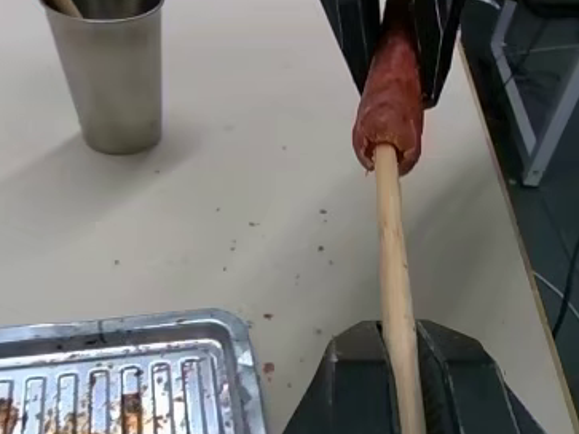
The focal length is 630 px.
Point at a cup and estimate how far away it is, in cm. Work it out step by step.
Pixel: (112, 50)
Opposite edges: (61, 63), (160, 63)
Span in the image = 160 − 61 = 99 px
True span ≈ 5.1 cm
Depth = focal length × true span / span in the image = 630 × 5.1 / 99 = 32.5 cm
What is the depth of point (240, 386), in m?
0.255
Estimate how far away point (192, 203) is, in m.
0.341
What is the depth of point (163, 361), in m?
0.261
